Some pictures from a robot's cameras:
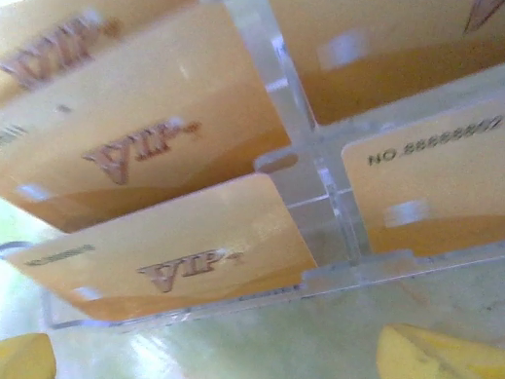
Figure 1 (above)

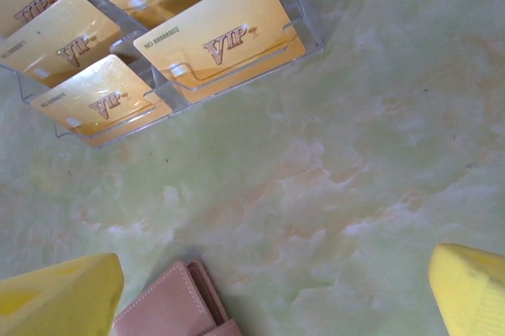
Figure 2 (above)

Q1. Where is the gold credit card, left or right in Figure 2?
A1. Left.

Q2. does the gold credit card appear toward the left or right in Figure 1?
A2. Left.

